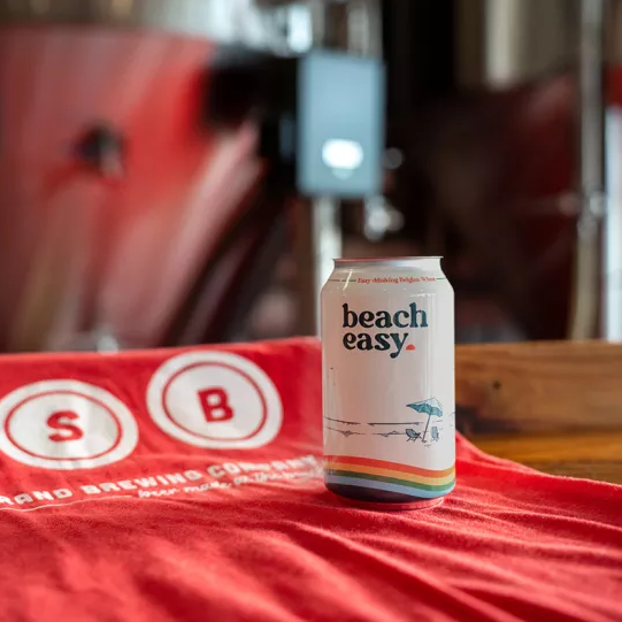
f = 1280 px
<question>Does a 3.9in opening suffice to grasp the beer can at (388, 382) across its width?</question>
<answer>Yes.</answer>
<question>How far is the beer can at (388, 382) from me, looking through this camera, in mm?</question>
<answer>Around 630mm.</answer>
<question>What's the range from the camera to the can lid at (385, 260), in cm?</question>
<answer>63.5cm from the camera.</answer>
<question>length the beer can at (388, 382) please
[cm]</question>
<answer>I'd put the beer can at (388, 382) at 12.3cm.</answer>
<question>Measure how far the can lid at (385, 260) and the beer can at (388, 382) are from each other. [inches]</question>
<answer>2.4in or so.</answer>
